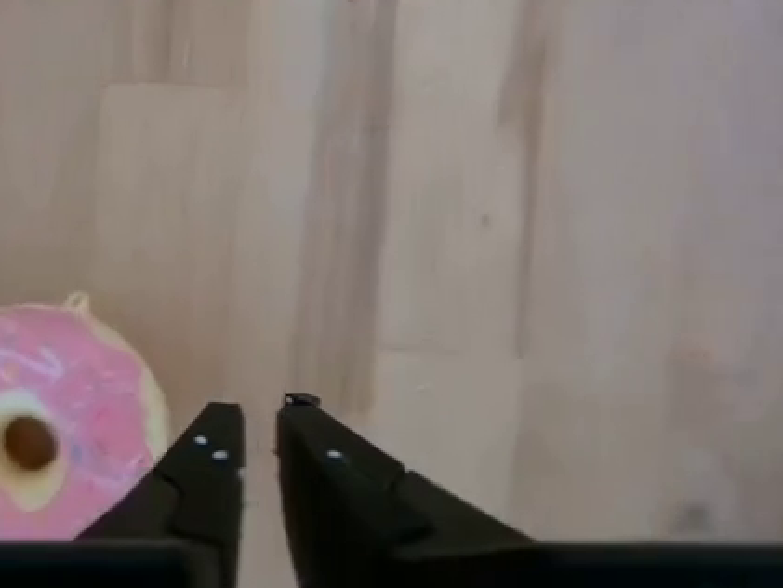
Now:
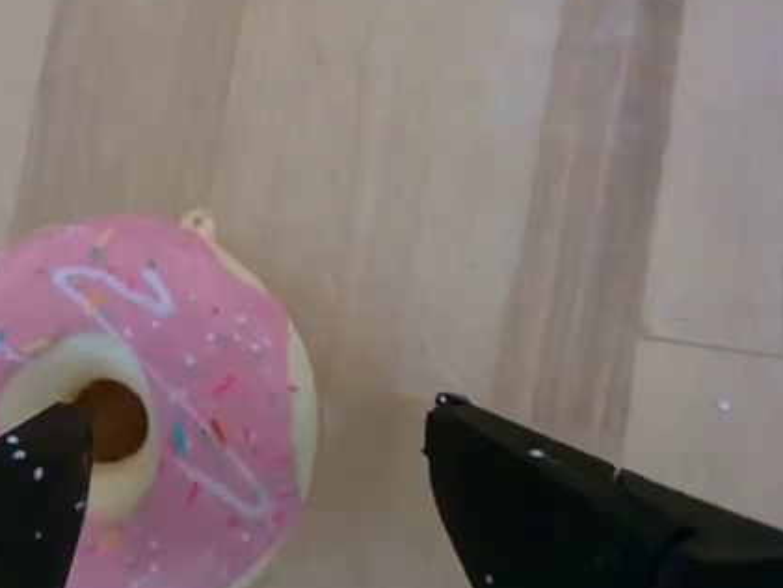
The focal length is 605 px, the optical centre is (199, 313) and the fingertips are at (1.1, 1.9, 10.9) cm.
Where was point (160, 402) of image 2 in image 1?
[62, 433]
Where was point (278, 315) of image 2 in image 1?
[133, 365]
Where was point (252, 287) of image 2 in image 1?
[115, 349]
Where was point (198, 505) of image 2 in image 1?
[93, 493]
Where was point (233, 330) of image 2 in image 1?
[104, 381]
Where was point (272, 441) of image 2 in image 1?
[135, 447]
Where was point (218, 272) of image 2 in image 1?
[91, 343]
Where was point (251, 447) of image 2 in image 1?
[122, 453]
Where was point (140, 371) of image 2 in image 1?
[46, 413]
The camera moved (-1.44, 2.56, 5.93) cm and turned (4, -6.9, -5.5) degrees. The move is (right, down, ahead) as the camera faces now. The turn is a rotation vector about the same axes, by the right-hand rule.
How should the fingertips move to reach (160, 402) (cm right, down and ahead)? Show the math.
Same point in image 1: (62, 433)
Lens distortion: small
Corrected for the turn = (62, 433) rotated by (-4, 6.9, 5.5) degrees = (123, 464)
Shift in y = 464 − 402 = 62 px
Pixels from centre = 464 − 313 = 151 px
Depth = (focal length × move down − pixels from centre × move ahead) / shift = (605 × 2.56 − 151 × 5.93) / 62 = (1548.8 − 895.43) / 62 = 653.37 / 62 = 10.5 cm
Right of the camera = (x − centre x) × depth / focal length = (160 − 199) × 10.5 / 605 = -0.7 cm
Down from the camera = (y − centre y) × depth / focal length = (402 − 313) × 10.5 / 605 = 1.5 cm
From the fingertips = (right, down, depth) − fingertips = (-0.7, 1.5, 10.5) − (1.1, 1.9, 10.9) = (-1.8, -0.4, -0.4) cm
If I closed now, would that point be between the fingertips? yes
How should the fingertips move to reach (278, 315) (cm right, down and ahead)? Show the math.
Same point in image 1: (133, 365)
Lens distortion: small
Corrected for the turn = (133, 365) rotated by (-4, 6.9, 5.5) degrees = (199, 404)
Shift in y = 404 − 315 = 89 px
Pixels from centre = 404 − 313 = 91 px
Depth = (focal length × move down − pixels from centre × move ahead) / shift = (605 × 2.56 − 91 × 5.93) / 89 = (1548.8 − 539.63) / 89 = 1009.17 / 89 = 11.3 cm
Right of the camera = (x − centre x) × depth / focal length = (278 − 199) × 11.3 / 605 = 1.5 cm
Down from the camera = (y − centre y) × depth / focal length = (315 − 313) × 11.3 / 605 = 0.0 cm
From the fingertips = (right, down, depth) − fingertips = (1.5, 0.0, 11.3) − (1.1, 1.9, 10.9) = (0.4, -1.9, 0.4) cm
If I closed now, would that point be between the fingertips? maybe
